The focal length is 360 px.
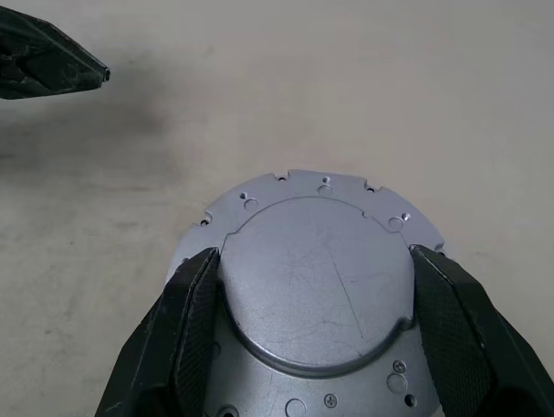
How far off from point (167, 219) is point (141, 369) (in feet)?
0.305

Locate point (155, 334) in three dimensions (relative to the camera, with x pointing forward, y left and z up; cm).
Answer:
(6.8, 2.3, -2.4)

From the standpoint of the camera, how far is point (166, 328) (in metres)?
0.070

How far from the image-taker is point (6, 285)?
0.132m

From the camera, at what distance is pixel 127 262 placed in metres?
0.139

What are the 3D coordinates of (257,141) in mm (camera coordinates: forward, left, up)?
(177, 9, 33)

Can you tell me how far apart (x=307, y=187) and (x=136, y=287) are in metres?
0.075

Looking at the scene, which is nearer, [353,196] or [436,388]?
[436,388]

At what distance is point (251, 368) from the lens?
0.087 metres

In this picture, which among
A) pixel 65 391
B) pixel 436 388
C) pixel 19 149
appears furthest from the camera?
pixel 19 149

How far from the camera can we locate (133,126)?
0.180 meters

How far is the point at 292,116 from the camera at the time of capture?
18.8 centimetres

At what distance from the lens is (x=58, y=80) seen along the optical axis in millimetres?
143

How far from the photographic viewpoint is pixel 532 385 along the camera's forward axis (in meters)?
0.061

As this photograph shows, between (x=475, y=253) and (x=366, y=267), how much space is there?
6.9 cm

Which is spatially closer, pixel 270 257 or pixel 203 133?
pixel 270 257

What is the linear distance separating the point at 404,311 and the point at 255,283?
39 millimetres
